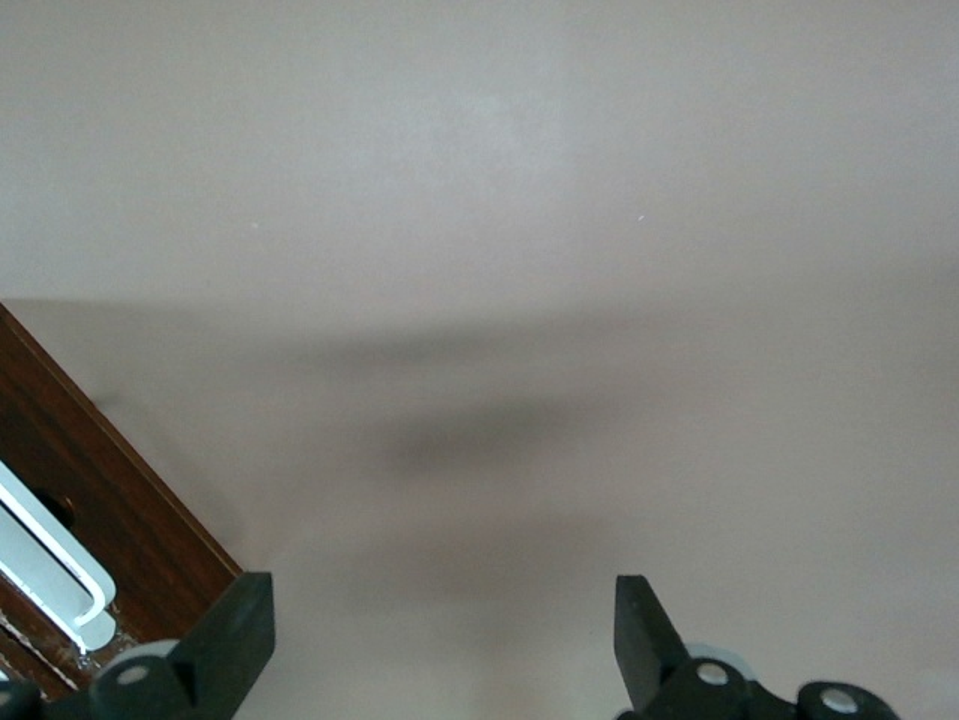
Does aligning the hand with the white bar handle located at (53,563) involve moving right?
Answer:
no
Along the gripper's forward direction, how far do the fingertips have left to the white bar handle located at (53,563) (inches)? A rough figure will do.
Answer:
Close to 9 inches.
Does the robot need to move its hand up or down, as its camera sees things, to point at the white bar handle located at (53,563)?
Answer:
Shift down.
